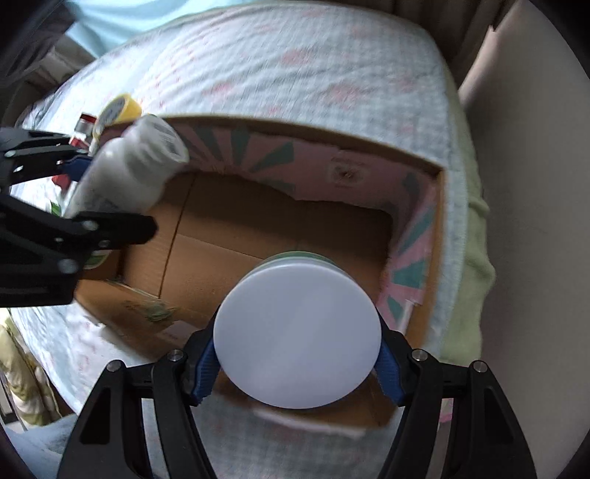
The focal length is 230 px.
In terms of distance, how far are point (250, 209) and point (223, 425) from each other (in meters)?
0.24

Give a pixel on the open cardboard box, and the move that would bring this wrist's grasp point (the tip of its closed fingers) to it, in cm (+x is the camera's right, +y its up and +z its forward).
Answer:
(280, 225), offset (-1.6, 6.2, 8.3)

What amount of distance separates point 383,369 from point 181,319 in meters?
0.17

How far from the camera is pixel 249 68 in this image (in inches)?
9.78

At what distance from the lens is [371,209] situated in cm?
20.3

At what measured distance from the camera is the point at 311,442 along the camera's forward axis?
182 mm

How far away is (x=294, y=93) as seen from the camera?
0.24 meters

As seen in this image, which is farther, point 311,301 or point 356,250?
point 356,250

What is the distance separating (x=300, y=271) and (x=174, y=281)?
0.638ft

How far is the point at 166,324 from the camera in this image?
157 mm

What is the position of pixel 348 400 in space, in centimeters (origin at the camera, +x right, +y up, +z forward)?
(3.4, -9.6, 12.1)

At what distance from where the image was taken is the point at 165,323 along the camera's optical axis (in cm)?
15.8

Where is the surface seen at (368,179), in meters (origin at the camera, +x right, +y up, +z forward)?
(0.052, 0.053, 0.153)

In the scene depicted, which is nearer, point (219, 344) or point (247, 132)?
point (219, 344)

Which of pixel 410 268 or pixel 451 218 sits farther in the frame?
pixel 451 218

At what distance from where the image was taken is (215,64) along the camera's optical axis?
0.844ft

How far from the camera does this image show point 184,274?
21.6 centimetres

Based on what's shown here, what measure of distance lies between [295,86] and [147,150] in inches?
9.30
